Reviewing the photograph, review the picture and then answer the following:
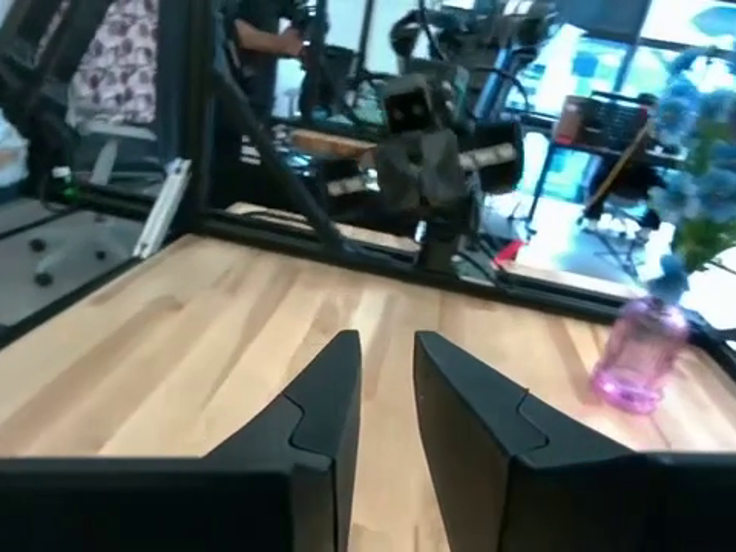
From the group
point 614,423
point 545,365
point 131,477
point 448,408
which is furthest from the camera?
point 545,365

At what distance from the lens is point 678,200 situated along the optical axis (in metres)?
0.384

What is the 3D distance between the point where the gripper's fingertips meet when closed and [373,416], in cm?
33.0

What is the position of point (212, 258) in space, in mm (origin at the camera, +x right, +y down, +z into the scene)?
(-208, -24, 656)

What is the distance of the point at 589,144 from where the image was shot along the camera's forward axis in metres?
3.773

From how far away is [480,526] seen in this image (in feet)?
0.241

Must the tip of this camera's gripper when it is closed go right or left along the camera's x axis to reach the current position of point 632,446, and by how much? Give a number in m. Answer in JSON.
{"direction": "right", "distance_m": 0.228}

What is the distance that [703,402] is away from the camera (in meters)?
0.540

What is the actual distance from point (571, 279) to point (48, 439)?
2.430 ft

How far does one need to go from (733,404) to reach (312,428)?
0.641m

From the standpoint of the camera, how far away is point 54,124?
70.2cm

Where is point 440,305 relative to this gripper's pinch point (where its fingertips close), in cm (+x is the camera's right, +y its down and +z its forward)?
(8.7, 2.1, 54.2)

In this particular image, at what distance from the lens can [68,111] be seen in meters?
0.718

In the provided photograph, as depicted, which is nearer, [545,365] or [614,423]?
[614,423]

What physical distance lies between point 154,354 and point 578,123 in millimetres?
3935

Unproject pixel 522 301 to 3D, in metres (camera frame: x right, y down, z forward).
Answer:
(0.212, 0.034, 0.694)

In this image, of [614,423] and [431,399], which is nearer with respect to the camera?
[431,399]

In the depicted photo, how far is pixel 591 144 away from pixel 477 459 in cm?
417.3

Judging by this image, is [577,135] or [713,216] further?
[577,135]

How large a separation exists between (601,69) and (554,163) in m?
0.730

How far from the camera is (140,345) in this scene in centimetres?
45.4

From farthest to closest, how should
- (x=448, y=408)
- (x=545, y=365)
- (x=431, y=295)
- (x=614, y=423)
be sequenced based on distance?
(x=431, y=295), (x=545, y=365), (x=614, y=423), (x=448, y=408)

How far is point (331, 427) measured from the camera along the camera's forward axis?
6.5 cm

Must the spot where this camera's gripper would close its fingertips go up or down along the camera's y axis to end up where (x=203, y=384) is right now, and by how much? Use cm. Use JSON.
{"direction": "down", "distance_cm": 7.5}

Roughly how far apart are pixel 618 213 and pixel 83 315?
4.136m

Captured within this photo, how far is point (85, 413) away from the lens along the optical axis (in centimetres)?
36.4

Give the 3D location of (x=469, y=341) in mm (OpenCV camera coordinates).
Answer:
(116, 74, 577)
